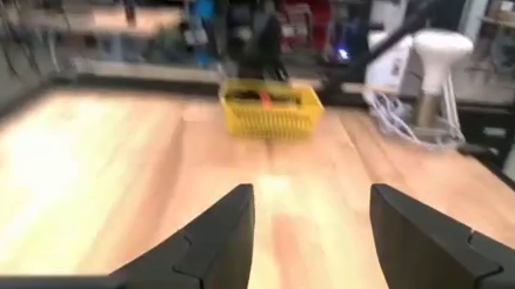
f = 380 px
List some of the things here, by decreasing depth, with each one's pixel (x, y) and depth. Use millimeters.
- white cable: [450, 111], 693 mm
- white cable: [390, 114], 663 mm
- white funnel-shaped device: [439, 51], 597 mm
- yellow plastic basket: [252, 119], 574 mm

